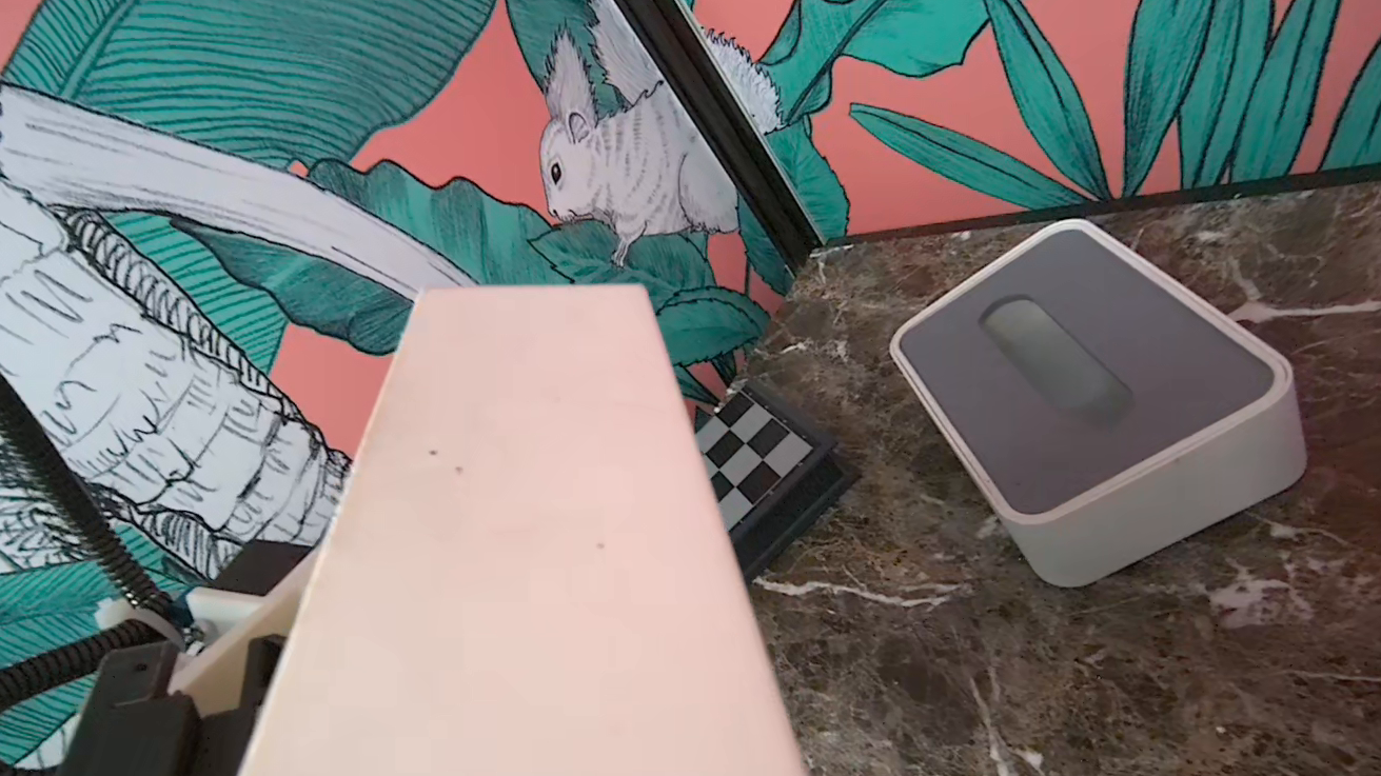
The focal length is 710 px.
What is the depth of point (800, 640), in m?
0.454
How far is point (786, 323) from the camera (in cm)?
64.9
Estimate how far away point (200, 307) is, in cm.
47.4
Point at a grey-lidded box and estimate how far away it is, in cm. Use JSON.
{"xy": [1115, 410], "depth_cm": 33.9}
